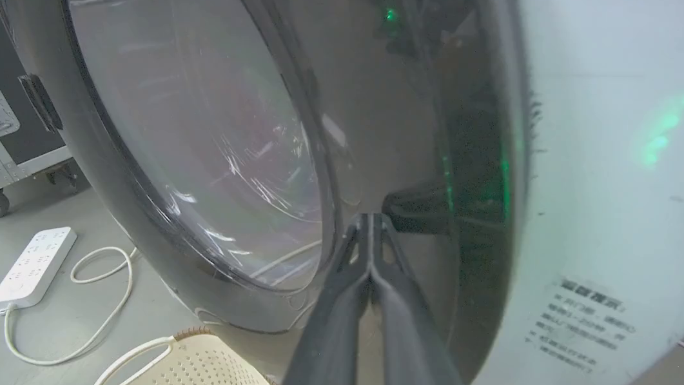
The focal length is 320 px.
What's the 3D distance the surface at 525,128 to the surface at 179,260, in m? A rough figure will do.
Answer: 0.35 m.
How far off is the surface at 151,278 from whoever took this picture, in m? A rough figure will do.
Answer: 0.75 m.
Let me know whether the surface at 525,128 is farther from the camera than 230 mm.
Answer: No.
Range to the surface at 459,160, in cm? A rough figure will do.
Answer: 9 cm.
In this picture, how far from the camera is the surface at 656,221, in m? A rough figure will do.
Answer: 0.08 m.
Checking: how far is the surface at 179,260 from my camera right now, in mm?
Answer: 345 mm.
